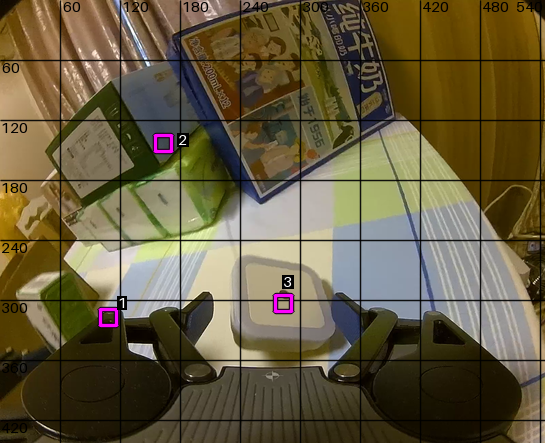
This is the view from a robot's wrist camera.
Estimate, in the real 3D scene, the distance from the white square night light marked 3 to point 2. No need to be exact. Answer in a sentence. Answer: My estimate is 25 cm.
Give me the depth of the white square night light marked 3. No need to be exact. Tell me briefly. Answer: Looks like 14 cm.
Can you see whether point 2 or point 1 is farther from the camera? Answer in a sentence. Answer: Point 2 is further.
